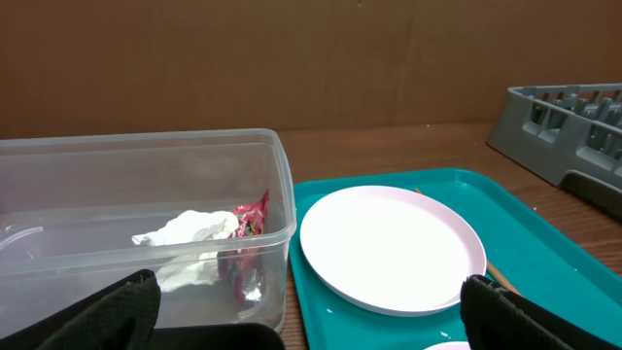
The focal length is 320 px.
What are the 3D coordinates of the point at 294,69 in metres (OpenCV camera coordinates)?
(-0.030, -0.192, 0.568)

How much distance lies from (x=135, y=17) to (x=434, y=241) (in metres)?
0.54

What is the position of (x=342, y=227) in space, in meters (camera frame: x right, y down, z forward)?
(0.035, 0.059, 0.359)

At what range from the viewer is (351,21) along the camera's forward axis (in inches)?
21.37

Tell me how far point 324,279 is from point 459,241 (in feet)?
0.53

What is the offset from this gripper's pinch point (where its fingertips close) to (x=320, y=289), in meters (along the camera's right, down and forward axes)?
(0.009, 0.071, 0.197)

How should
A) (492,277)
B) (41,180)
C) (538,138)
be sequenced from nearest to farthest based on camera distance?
(492,277) < (41,180) < (538,138)

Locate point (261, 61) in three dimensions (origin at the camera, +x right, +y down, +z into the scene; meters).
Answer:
(-0.087, -0.200, 0.552)

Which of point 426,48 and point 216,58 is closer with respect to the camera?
point 216,58

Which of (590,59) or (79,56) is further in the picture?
(590,59)

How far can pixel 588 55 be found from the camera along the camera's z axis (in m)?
0.67

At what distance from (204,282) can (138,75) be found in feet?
1.50

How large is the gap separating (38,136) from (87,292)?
51.7 centimetres

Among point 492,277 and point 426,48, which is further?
point 426,48

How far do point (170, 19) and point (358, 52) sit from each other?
1.044ft

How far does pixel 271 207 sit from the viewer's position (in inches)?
12.57

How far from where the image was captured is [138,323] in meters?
0.08

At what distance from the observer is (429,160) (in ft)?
1.74

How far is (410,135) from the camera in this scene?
0.62 meters

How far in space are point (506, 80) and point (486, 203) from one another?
37.9cm

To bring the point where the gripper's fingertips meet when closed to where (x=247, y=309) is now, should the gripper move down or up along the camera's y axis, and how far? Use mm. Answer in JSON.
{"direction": "down", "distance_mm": 66}

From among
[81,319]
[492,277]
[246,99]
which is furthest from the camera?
[246,99]

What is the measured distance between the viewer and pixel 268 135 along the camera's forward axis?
1.123ft

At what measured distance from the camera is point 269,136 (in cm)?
34.2

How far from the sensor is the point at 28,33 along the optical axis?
47.6 cm

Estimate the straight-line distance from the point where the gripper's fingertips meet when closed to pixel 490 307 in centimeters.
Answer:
4.9

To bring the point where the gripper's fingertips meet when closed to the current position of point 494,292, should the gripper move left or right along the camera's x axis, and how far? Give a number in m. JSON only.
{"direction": "right", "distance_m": 0.048}
